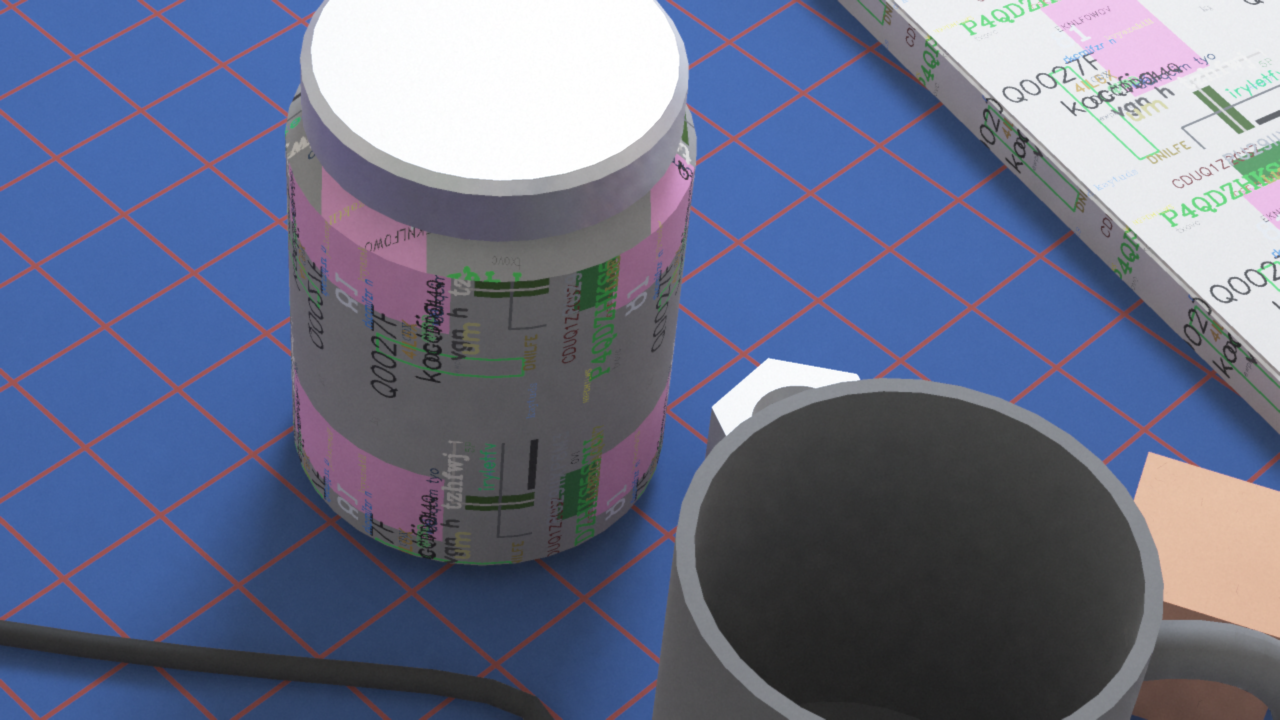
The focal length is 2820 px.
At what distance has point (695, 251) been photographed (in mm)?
625

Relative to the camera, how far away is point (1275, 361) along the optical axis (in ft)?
1.954

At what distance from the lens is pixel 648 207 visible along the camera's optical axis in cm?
50.6

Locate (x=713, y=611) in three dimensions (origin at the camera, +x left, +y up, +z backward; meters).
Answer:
(-0.013, -0.044, -0.495)

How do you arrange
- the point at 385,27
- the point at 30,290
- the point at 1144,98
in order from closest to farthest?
1. the point at 385,27
2. the point at 30,290
3. the point at 1144,98

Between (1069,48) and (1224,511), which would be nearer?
(1224,511)

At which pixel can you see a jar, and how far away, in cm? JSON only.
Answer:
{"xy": [486, 266], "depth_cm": 49.4}

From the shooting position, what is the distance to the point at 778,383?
1.890ft

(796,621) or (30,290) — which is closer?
(796,621)

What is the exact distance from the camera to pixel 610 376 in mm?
525

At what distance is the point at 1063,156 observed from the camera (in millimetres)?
635

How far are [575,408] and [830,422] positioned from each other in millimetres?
66

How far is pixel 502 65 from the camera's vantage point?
0.503 meters

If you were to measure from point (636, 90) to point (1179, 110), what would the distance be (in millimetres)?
193

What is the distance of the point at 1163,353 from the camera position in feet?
2.013

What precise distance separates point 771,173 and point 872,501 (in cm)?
16.4

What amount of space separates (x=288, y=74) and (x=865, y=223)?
13.9 cm

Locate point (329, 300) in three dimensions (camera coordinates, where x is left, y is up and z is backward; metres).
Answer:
(0.057, 0.011, -0.516)
